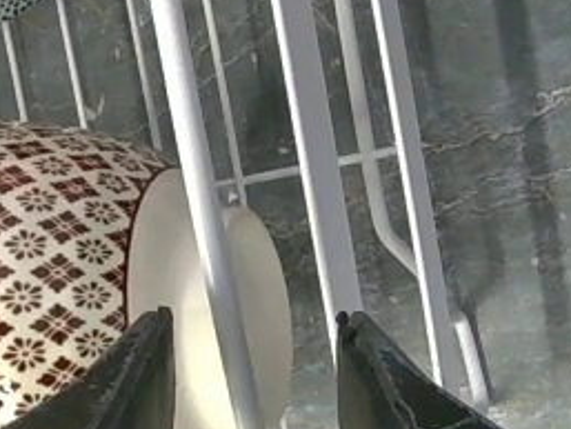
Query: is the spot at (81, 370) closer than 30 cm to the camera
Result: Yes
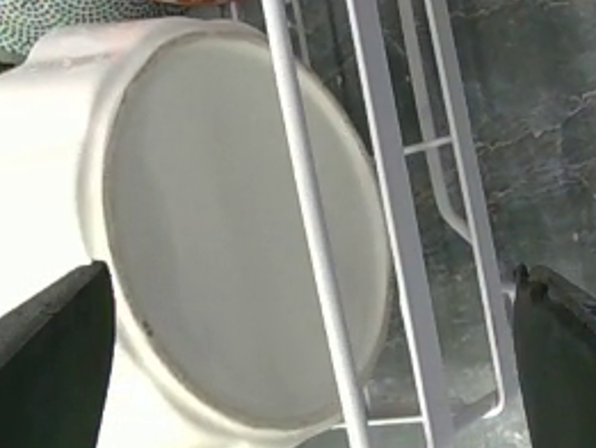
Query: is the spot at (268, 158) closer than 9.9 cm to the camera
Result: No
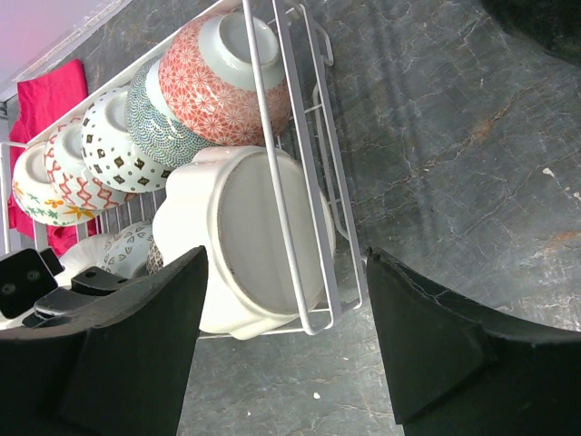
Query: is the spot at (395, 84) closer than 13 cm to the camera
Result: No
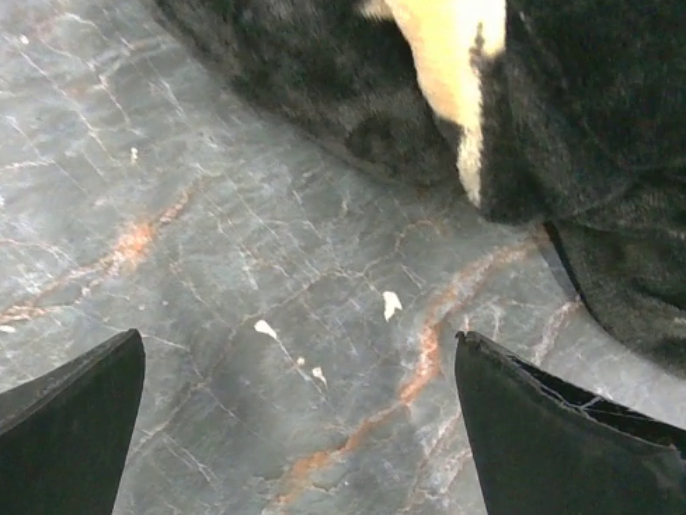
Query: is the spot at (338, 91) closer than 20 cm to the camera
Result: Yes
